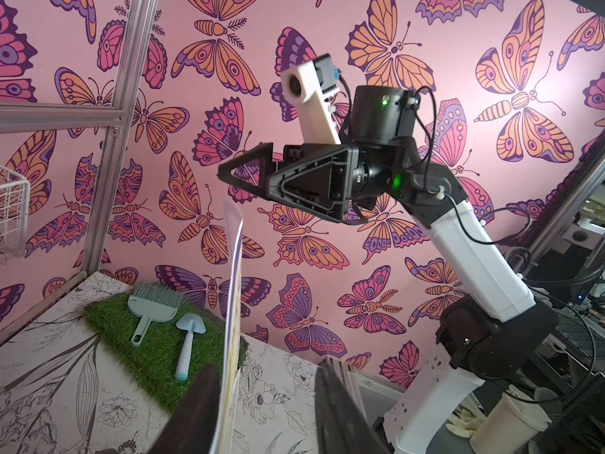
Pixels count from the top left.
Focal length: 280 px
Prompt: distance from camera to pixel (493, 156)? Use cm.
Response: about 68.2cm

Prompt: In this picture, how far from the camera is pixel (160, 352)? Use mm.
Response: about 564mm

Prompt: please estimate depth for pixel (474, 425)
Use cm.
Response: about 86.1cm

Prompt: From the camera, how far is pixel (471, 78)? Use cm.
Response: about 62.8cm

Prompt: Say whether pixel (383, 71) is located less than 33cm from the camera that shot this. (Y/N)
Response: N

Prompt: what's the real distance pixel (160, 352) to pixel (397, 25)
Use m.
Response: about 0.812m

